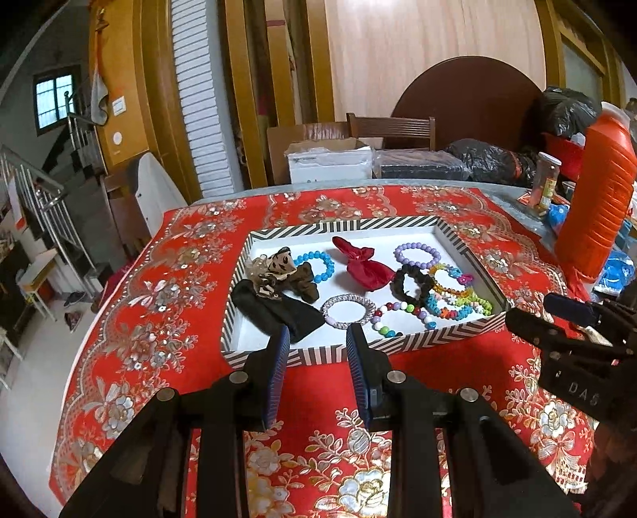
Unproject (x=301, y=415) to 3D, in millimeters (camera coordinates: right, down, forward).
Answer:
(-17, 137, 198)

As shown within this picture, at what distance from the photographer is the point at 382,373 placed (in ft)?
0.26

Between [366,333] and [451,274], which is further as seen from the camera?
[451,274]

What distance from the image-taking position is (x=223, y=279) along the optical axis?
0.36 metres

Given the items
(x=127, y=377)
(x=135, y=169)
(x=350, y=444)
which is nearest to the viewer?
(x=350, y=444)

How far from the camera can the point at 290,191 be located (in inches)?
24.40

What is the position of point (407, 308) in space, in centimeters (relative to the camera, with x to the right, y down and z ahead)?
(10.6, 4.9, 28.0)

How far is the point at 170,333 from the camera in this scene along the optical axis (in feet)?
0.92

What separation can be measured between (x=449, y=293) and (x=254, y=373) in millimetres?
282

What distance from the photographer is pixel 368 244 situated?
0.39 m

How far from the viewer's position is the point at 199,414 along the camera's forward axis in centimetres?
6.2

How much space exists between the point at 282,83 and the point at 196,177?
2.029 feet

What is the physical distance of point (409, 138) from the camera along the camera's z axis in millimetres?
984

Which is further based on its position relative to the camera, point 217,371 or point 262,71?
point 262,71

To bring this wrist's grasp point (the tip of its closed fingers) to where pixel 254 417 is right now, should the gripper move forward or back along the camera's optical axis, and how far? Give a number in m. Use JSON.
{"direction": "back", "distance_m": 0.068}

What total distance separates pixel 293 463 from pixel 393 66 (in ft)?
4.43

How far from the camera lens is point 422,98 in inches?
35.11

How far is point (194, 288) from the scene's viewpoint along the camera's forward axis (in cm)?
34.9

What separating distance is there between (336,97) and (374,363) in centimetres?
121.3

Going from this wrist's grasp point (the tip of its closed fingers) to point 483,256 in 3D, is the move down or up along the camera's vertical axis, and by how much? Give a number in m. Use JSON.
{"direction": "up", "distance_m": 0.054}

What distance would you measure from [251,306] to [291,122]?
3.166 ft

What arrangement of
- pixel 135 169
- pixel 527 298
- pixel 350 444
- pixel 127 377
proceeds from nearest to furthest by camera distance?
1. pixel 350 444
2. pixel 127 377
3. pixel 527 298
4. pixel 135 169

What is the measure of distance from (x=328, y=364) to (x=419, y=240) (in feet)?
0.87

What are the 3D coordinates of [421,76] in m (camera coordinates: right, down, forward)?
(0.486, -0.908, 0.824)

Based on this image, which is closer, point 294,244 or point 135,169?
point 294,244

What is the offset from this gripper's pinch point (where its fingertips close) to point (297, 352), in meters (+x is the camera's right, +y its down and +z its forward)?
(-0.019, 0.043, 0.086)

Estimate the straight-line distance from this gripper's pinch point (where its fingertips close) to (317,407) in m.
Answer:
0.12
